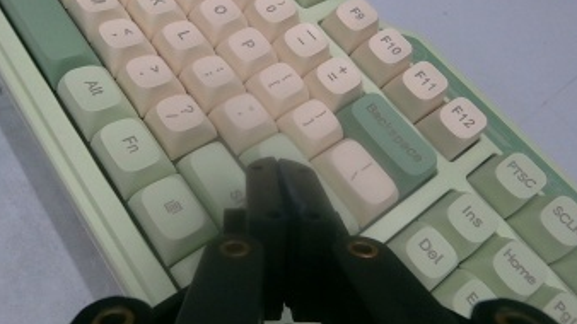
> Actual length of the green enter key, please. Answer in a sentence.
The longest side of the green enter key is approximately 0.035 m.
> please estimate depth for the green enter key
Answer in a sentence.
Judging by eye, the green enter key is 0.125 m from the camera.
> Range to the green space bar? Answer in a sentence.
The green space bar is at a depth of 0.120 m.
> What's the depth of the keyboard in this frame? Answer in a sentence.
Seen from the camera, the keyboard lies at a depth of 0.129 m.
